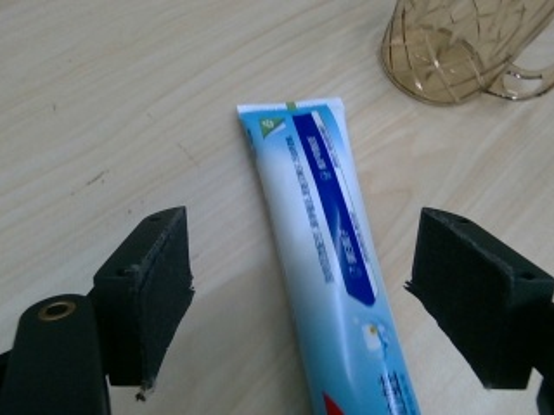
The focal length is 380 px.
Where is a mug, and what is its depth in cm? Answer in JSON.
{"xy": [454, 40], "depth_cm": 19.6}
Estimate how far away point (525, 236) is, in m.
0.197
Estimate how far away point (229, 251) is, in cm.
18.0
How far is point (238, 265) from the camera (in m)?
0.178
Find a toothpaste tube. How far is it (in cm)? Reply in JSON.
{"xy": [357, 377], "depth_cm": 13.1}
